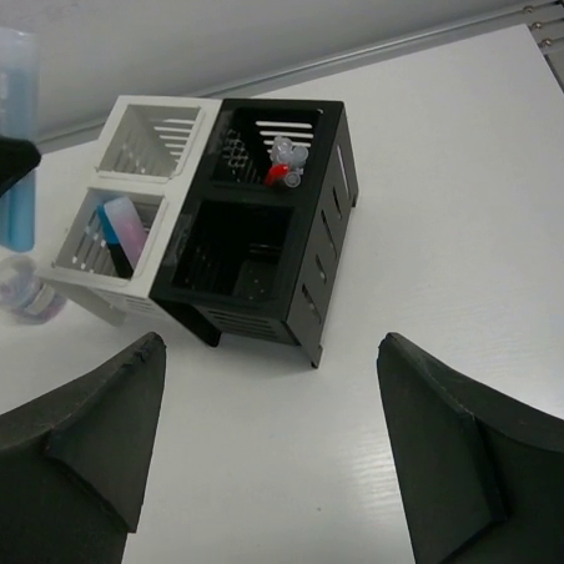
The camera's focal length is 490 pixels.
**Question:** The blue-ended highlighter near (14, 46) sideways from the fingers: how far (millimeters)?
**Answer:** Roughly 124 mm to the left.

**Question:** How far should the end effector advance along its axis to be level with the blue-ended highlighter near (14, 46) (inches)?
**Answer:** It's 6 in.

